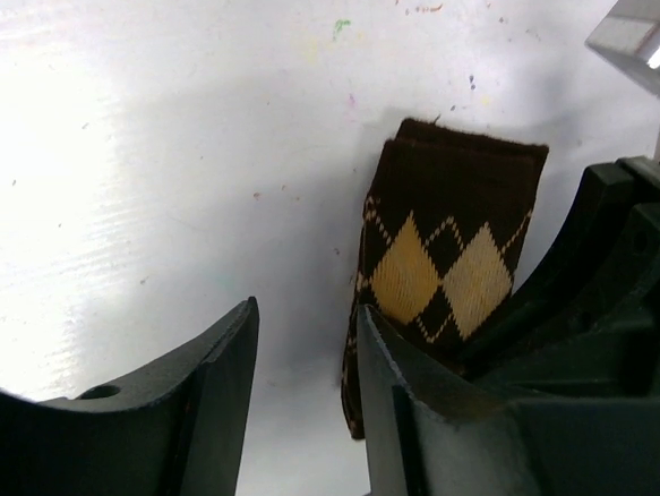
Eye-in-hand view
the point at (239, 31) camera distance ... 17.2 centimeters
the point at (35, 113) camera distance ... 15.2 centimeters
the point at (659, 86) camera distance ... 13.9 centimeters
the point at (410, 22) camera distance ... 19.7 centimeters
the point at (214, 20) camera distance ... 16.8 centimeters
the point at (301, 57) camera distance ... 18.2 centimeters
